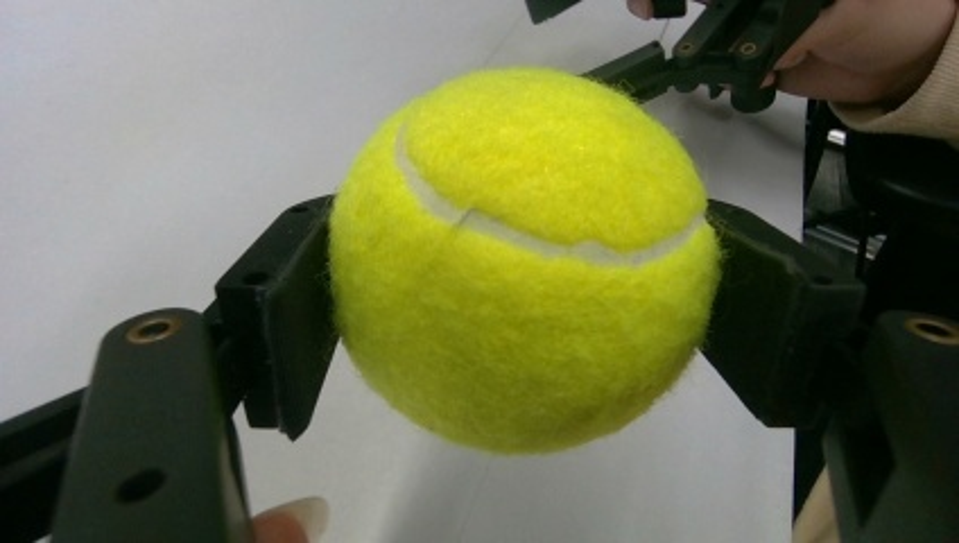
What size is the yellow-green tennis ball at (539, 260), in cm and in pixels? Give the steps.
Physical span ~ 6.7 cm
Endpoints: (331, 260), (718, 260)
Span in the image = 718 - 331 = 387 px
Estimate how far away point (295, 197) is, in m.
0.225
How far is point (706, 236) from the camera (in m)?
0.082
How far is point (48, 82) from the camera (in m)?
0.237
